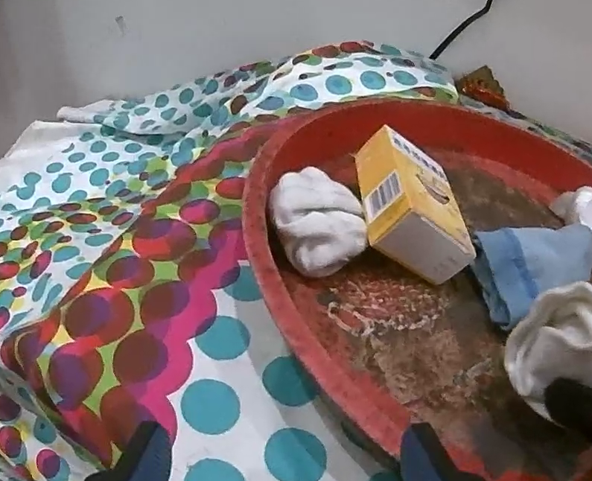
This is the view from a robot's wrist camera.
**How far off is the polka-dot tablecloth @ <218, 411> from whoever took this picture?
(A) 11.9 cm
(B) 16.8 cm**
(B) 16.8 cm

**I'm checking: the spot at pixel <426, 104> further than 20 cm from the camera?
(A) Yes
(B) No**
(A) Yes

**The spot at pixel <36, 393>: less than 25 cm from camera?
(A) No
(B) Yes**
(B) Yes

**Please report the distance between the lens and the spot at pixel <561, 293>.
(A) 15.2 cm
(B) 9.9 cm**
(A) 15.2 cm

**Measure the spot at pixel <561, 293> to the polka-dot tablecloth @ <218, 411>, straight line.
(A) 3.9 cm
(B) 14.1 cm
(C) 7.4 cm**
(B) 14.1 cm

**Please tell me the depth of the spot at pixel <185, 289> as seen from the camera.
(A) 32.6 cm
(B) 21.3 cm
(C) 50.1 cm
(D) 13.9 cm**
(B) 21.3 cm

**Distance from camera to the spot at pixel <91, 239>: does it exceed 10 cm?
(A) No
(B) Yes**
(B) Yes

